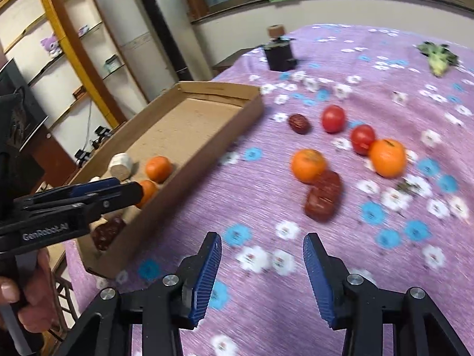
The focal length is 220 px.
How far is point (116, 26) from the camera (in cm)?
126.9
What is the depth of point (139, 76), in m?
1.69
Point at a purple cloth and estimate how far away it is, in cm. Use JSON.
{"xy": [254, 190], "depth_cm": 21.6}
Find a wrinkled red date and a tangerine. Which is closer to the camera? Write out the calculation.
Wrinkled red date: at (323, 198), depth ~ 16.5 cm
Tangerine: at (307, 162), depth ~ 18.8 cm
Comparison: 16.5 < 18.8
Answer: wrinkled red date
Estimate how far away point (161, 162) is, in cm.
24.8
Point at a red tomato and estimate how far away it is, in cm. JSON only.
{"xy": [333, 118], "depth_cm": 22.5}
